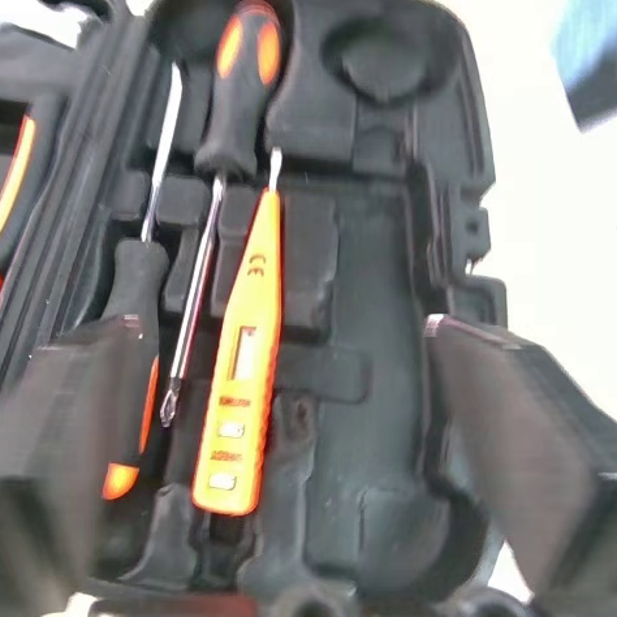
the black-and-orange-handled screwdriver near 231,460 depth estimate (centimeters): 14.3
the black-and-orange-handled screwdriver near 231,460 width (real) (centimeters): 1.7
